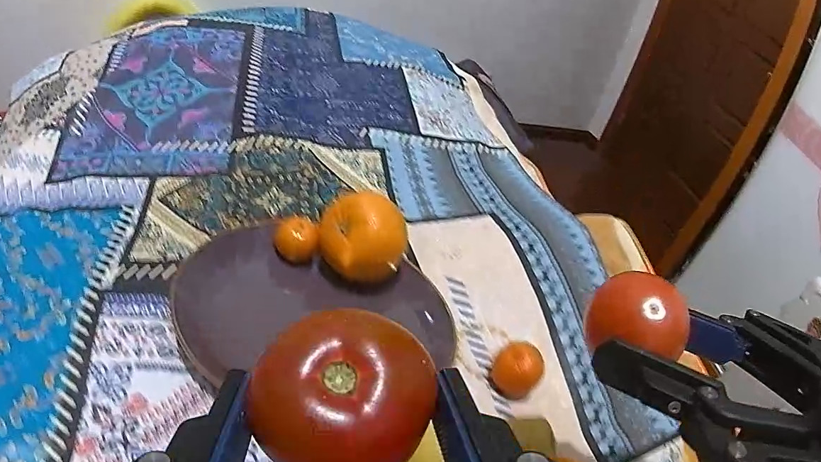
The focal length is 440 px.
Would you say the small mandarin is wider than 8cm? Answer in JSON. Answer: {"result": false}
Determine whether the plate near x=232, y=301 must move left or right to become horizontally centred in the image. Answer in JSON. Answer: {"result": "right"}
